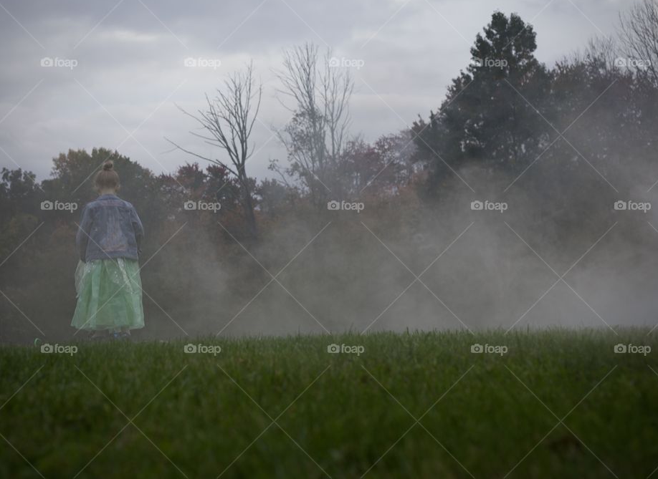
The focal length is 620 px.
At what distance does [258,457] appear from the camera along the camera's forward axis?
2.58 metres

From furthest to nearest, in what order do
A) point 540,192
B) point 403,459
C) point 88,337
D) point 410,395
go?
1. point 540,192
2. point 88,337
3. point 410,395
4. point 403,459

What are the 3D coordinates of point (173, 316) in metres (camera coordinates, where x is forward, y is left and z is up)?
(23.56, 5.95, -2.93)

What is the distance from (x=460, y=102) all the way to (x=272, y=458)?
72.2 feet

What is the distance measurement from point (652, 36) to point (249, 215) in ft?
52.8

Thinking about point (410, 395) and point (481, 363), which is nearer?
point (410, 395)

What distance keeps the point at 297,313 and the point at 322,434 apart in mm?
20872

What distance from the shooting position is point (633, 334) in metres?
6.54

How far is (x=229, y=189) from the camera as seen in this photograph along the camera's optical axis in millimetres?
24121

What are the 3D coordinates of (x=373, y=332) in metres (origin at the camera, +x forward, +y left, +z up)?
(8.03, -0.57, -1.21)

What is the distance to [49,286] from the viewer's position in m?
22.7

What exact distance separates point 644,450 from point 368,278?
2066 cm

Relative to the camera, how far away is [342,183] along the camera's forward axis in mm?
22195

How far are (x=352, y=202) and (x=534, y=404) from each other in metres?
18.0

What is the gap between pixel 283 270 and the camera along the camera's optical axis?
23.1m

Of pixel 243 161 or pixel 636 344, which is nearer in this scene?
pixel 636 344

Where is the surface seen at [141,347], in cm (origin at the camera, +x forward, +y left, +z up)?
(624, 189, -109)

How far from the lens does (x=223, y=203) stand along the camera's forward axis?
78.8 feet

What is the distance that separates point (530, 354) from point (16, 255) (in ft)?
74.4

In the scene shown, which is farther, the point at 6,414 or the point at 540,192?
the point at 540,192

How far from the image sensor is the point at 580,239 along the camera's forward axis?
69.3ft

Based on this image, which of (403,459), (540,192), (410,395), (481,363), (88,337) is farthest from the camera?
(540,192)

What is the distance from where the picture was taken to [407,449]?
8.51 feet
